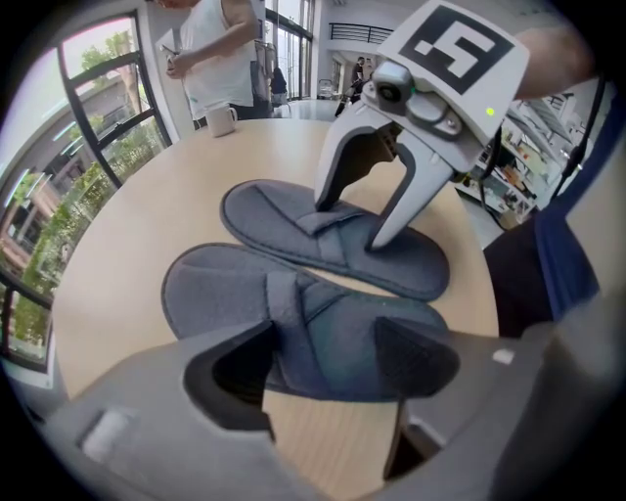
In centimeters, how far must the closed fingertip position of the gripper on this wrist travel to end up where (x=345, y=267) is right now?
4.3

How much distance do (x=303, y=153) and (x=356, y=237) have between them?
0.226 m

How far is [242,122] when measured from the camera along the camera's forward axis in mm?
435

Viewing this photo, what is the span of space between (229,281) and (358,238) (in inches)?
4.62

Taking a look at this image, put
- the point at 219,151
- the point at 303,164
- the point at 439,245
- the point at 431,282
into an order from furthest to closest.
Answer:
the point at 219,151
the point at 303,164
the point at 439,245
the point at 431,282

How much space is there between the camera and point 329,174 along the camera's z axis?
125mm

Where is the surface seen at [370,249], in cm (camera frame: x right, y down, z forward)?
(4.8, 0.1, 12.7)

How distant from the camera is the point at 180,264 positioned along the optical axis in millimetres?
101

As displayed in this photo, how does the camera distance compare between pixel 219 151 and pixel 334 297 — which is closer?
pixel 334 297

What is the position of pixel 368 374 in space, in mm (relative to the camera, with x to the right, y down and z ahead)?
(32, 79, 72)

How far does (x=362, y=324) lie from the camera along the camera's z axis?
0.092 m

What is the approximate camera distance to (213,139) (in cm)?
34.3

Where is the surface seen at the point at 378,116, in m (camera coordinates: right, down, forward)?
(0.047, -0.101, 0.086)

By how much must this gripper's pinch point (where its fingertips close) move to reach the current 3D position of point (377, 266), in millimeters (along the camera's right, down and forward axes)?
(46, -36, 16)

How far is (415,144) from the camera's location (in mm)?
76

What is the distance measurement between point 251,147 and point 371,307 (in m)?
0.381

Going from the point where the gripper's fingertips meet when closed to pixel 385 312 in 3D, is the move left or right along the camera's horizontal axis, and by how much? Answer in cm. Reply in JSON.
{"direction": "right", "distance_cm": 4.3}

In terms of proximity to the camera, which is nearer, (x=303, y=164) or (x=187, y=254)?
(x=187, y=254)

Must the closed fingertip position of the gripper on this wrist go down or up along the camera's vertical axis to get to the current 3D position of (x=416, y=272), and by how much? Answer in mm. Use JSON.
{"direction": "up", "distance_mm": 29}

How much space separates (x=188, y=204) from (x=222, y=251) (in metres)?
0.152

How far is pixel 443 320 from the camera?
96mm

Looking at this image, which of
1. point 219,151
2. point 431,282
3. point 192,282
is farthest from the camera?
point 219,151

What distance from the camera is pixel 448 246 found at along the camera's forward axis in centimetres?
15.1

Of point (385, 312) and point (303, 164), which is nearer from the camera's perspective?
point (385, 312)

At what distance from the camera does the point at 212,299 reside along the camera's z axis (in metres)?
0.089

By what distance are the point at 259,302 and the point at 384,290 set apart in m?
0.102
